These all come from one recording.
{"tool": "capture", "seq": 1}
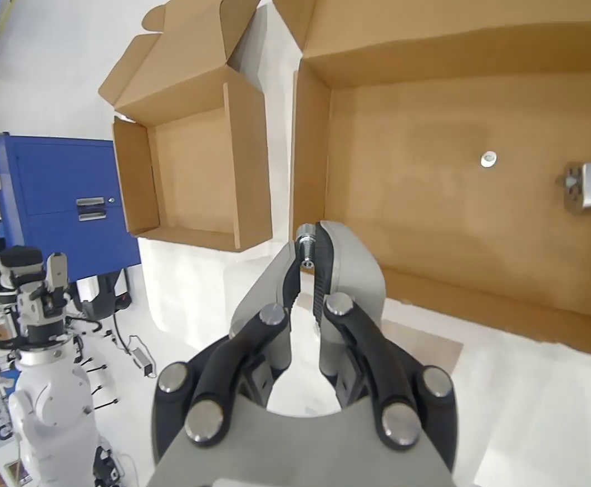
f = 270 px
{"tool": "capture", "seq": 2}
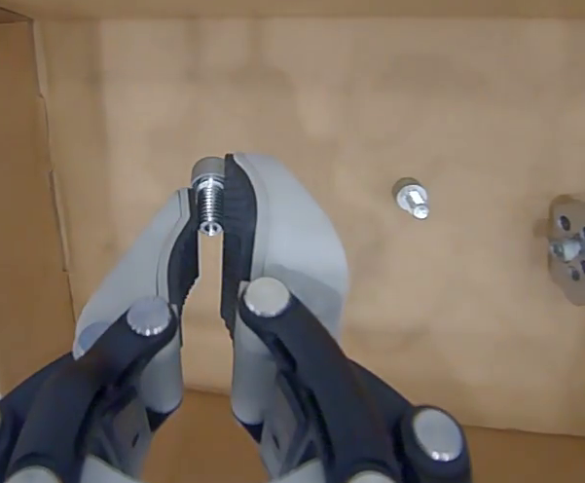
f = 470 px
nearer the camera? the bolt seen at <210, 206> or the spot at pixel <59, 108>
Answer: bolt seen at <210, 206>
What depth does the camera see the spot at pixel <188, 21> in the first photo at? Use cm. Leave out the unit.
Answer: 46.0
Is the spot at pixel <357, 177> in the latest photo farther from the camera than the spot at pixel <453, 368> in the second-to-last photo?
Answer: No
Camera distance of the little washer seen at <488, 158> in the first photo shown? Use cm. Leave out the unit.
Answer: 23.6
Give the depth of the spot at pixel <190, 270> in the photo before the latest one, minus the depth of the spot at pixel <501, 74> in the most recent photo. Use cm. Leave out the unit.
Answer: 34.7
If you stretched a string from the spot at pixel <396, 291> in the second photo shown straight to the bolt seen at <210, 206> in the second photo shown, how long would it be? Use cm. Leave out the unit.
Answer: 13.7
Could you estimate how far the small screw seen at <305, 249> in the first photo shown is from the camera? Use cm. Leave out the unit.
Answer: 12.7
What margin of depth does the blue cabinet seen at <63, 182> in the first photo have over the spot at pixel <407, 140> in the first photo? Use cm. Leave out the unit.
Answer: 80.4
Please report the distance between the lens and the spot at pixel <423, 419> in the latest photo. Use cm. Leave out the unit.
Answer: 8.0
